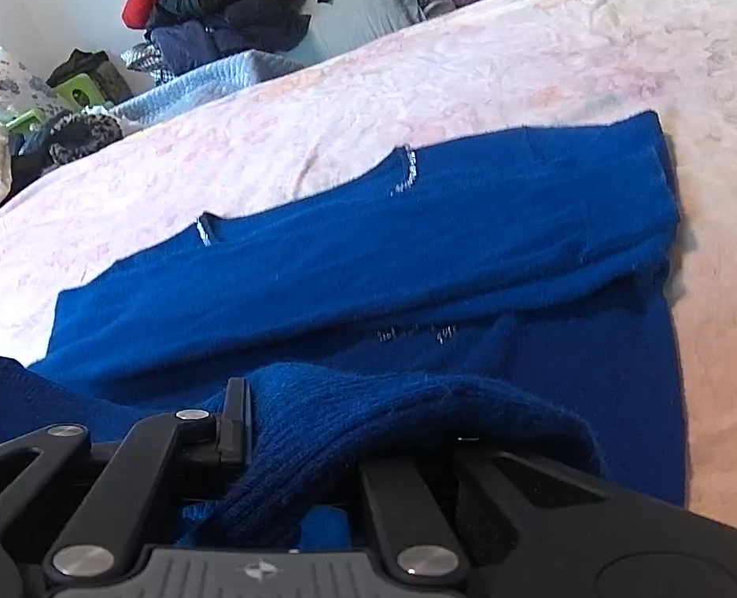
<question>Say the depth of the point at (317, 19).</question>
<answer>1.869 m</answer>
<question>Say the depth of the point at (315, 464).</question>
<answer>0.086 m</answer>
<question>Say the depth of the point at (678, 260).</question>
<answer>0.266 m</answer>
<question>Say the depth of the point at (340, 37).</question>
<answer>1.877 m</answer>
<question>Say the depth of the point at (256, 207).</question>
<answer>0.504 m</answer>
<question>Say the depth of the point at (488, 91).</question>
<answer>0.506 m</answer>
